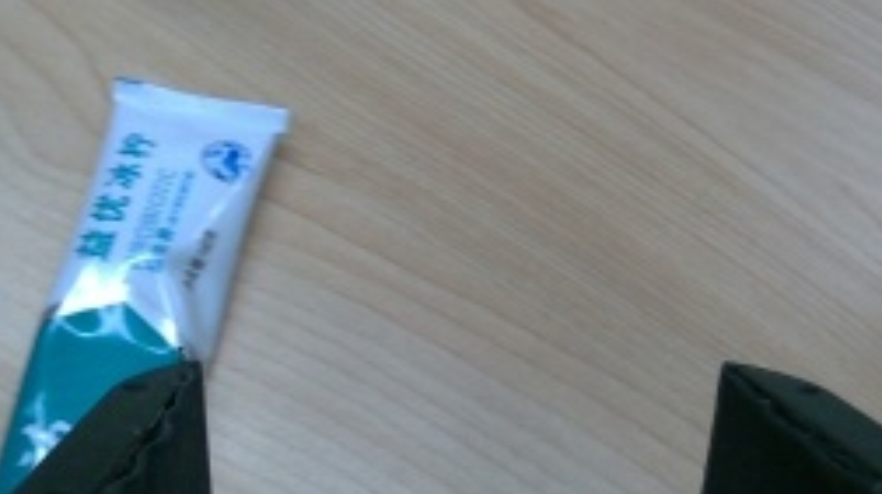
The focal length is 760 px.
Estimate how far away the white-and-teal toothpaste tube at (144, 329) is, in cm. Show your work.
Actual size ≈ 3.5 cm
Edges: (54, 301), (211, 351)
Size in pixels = √((211 - 54)² + (351 - 301)²) = 165 px
Distance from the camera = focal length × actual size / size in pixels = 760 × 3.5 / 165 = 16.1 cm
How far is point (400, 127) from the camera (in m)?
0.22
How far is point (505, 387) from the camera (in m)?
0.19
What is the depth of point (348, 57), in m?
0.22
